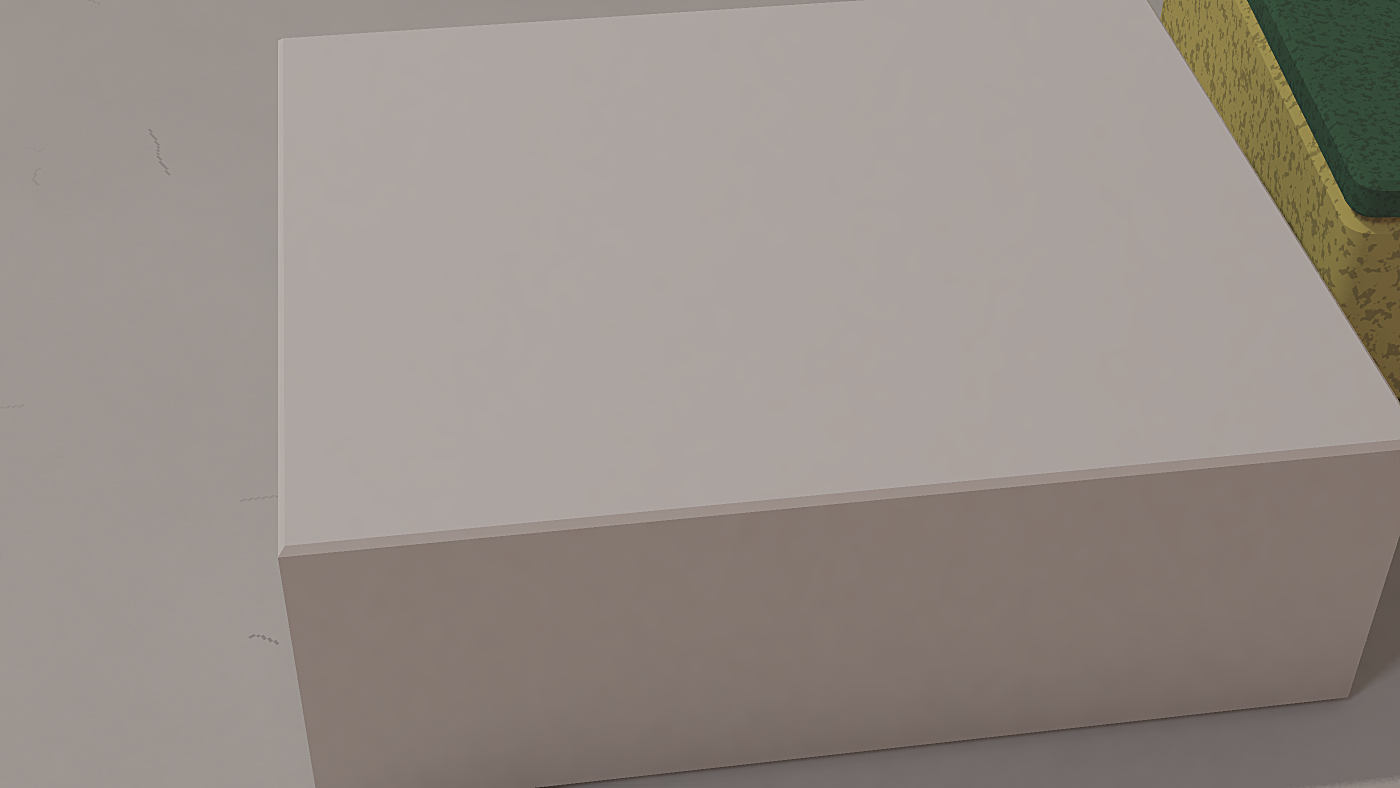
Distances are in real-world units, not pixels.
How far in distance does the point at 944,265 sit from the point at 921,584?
4.3 centimetres

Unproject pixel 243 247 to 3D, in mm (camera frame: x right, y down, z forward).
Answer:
(-71, -23, 327)

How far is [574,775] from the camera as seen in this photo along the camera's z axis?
245 millimetres

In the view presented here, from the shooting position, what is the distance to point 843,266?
10.00 inches

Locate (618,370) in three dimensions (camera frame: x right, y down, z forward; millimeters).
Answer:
(-9, -3, 238)

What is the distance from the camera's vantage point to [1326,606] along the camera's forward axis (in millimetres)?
246

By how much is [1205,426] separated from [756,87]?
84mm

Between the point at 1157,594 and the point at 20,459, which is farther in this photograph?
the point at 20,459

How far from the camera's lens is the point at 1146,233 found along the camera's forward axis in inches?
10.24

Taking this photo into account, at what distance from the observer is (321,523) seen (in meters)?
0.219

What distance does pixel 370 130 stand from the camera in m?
0.275

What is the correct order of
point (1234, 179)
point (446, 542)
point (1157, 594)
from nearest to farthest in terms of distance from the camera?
1. point (446, 542)
2. point (1157, 594)
3. point (1234, 179)

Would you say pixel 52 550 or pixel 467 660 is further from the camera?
pixel 52 550

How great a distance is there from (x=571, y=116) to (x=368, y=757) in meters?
0.090

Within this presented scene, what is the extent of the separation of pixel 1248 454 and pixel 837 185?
66mm

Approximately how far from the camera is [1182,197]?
0.266m

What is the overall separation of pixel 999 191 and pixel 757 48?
0.150 ft

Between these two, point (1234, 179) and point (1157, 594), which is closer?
point (1157, 594)

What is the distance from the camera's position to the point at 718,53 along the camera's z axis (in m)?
0.291

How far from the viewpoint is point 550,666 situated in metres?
0.233

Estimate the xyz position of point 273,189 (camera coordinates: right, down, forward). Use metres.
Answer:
(-0.069, -0.033, 0.339)

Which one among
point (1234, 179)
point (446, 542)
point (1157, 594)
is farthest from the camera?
point (1234, 179)

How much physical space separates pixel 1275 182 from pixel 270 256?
0.153m
